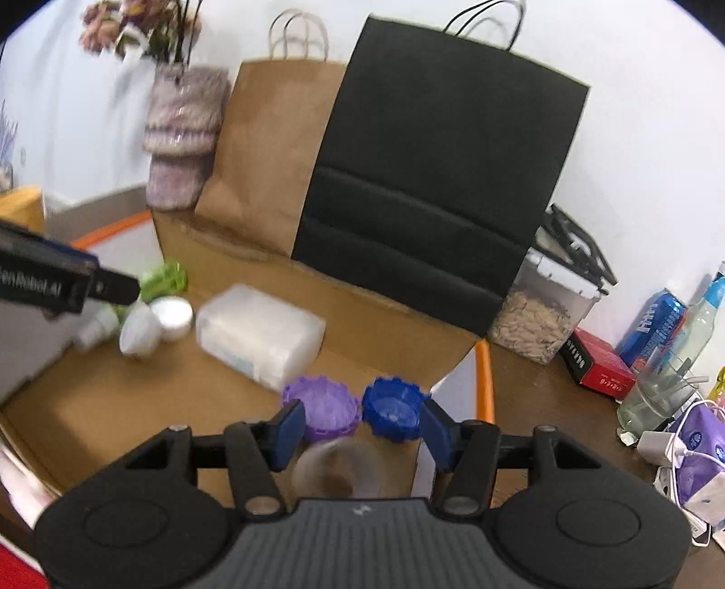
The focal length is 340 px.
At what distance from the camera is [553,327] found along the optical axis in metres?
0.353

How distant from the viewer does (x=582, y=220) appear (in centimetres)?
36.9

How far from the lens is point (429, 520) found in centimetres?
5.2

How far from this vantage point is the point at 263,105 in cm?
37.7

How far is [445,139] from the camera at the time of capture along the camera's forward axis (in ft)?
0.962

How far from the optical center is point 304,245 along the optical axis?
0.399 metres

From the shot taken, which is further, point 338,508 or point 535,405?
point 535,405

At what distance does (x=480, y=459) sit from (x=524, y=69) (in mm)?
348

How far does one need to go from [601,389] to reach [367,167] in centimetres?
39.8

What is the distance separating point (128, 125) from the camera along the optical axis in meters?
0.519

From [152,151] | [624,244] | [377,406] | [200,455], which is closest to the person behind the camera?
[200,455]

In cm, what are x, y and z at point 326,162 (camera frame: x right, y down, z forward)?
(-4.2, -18.4, 34.5)

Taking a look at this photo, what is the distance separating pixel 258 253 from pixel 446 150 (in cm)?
20.8

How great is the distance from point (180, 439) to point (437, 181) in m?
0.322

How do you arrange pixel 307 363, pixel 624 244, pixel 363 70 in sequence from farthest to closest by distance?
pixel 624 244 → pixel 363 70 → pixel 307 363

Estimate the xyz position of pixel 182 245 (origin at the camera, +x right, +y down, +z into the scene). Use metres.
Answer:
(-0.174, -0.078, 0.285)

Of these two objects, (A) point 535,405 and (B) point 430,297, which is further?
(B) point 430,297

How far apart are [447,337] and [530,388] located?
0.493ft

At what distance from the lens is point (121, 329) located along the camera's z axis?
219mm

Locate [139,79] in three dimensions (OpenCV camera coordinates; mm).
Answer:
(-485, -538, 455)

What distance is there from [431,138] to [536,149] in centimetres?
10.7

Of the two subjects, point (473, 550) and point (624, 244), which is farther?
point (624, 244)

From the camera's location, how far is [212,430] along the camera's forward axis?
0.196 meters
